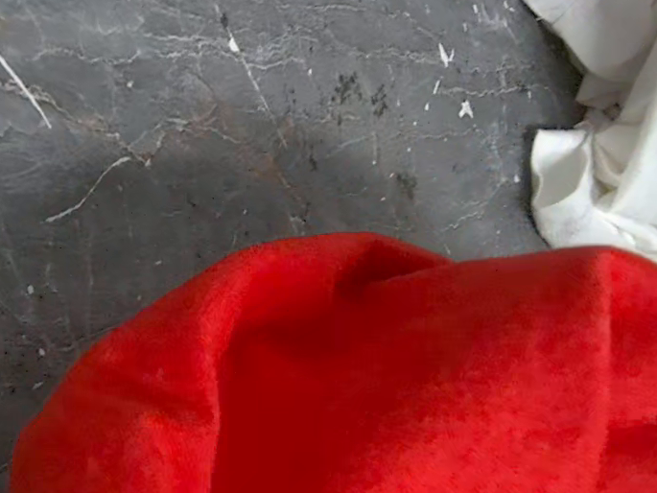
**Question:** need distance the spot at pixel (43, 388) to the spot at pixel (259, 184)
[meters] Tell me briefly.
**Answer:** The spot at pixel (43, 388) and the spot at pixel (259, 184) sit about 0.098m from each other.

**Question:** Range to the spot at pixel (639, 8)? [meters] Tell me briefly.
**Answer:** The camera is separated from the spot at pixel (639, 8) by 0.364m.

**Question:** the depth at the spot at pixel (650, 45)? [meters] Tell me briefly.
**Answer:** The range from the camera to the spot at pixel (650, 45) is 0.372m.

